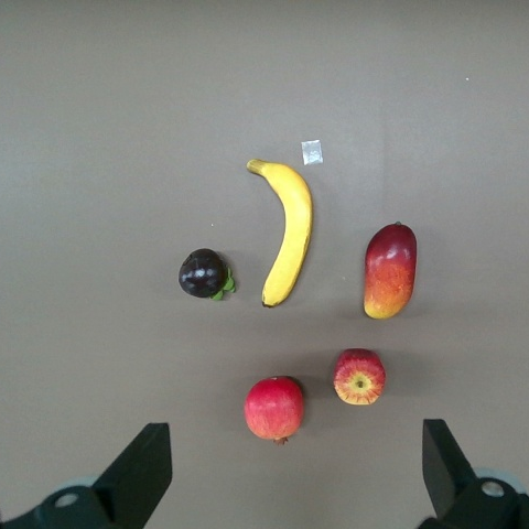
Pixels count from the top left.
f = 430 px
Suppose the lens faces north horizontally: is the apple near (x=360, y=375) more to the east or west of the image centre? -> east
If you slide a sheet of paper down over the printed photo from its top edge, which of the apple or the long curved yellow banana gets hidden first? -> the long curved yellow banana
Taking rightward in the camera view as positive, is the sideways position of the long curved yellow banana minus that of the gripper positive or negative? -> negative
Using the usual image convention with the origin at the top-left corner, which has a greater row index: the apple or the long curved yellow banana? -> the apple
